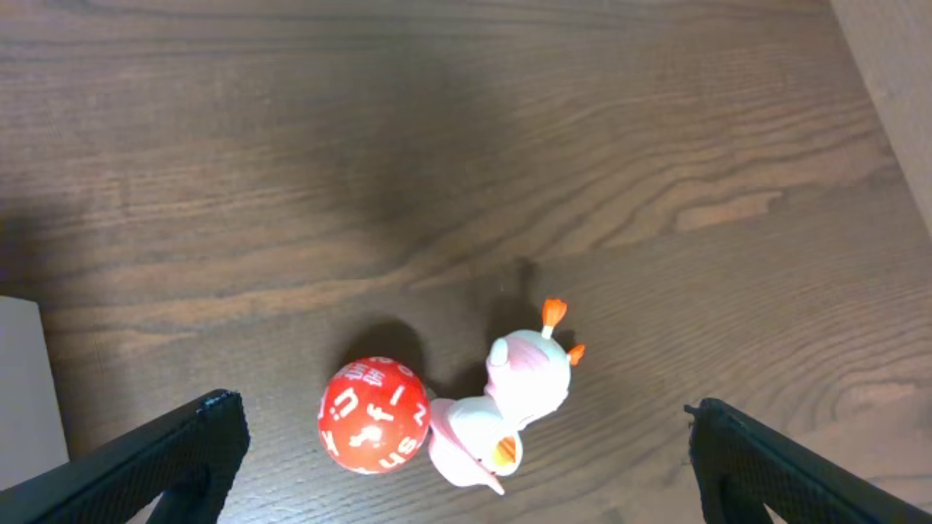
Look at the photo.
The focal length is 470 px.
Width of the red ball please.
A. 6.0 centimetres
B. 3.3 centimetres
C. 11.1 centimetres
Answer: A.
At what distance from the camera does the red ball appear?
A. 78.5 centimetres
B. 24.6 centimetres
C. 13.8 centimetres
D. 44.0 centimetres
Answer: B.
